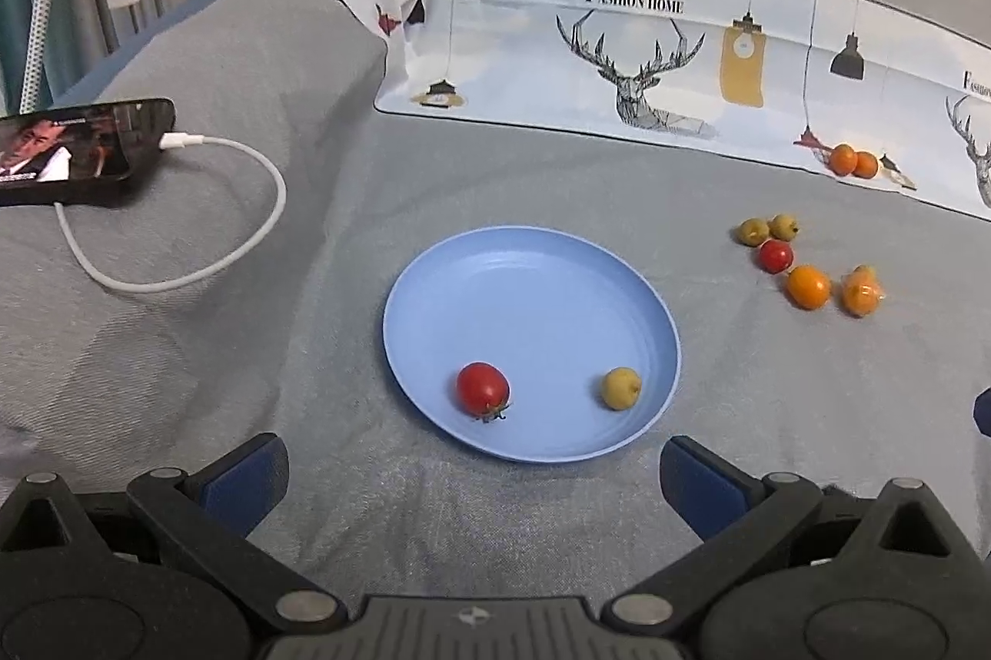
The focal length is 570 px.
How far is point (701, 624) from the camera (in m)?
0.057
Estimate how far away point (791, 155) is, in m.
0.602
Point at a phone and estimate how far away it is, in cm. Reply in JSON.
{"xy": [86, 154], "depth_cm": 22.6}
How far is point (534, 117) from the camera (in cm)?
59.9
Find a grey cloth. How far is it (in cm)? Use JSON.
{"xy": [64, 376], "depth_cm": 17.6}
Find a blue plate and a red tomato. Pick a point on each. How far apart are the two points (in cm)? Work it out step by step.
Blue plate: pixel (547, 306), depth ≈ 40.6 cm
Red tomato: pixel (483, 393), depth ≈ 33.2 cm
Offset across the image ≈ 6.8 cm
Depth offset = 40.6 − 33.2 = 7.4 cm
Distance = √(offset across the image² + depth offset²) = √(6.8² + 7.4²) = 10.0 cm
